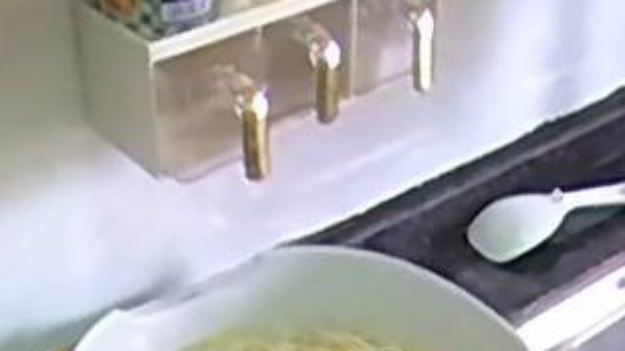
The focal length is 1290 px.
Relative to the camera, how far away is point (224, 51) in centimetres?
78.2

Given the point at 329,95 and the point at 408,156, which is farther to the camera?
the point at 408,156

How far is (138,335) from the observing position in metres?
0.843

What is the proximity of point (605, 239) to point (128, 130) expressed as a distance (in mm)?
533

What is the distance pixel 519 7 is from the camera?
115.5 cm

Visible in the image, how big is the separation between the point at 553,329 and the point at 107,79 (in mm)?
487

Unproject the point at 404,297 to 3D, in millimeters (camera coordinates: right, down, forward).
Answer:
(64, 85, 896)

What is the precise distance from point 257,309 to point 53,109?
0.727ft

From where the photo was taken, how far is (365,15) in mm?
897

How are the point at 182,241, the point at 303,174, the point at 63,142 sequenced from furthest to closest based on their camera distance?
the point at 303,174, the point at 182,241, the point at 63,142

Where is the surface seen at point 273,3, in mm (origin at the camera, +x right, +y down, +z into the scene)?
(-24, -108, 817)

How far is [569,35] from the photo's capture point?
1207 millimetres

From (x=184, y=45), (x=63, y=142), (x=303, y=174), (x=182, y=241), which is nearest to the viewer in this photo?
(x=184, y=45)

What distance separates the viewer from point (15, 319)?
849 mm

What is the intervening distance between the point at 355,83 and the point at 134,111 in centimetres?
18.3

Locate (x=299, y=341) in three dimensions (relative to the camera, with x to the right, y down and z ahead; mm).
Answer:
(-9, 119, 918)

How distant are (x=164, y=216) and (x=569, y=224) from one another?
1.382 feet

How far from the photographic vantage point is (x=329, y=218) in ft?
3.475

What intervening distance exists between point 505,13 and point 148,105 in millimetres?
477

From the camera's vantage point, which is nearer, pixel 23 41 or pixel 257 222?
pixel 23 41

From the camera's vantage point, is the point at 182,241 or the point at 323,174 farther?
the point at 323,174

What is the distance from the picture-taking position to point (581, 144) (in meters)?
1.264

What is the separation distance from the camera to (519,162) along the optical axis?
3.929ft
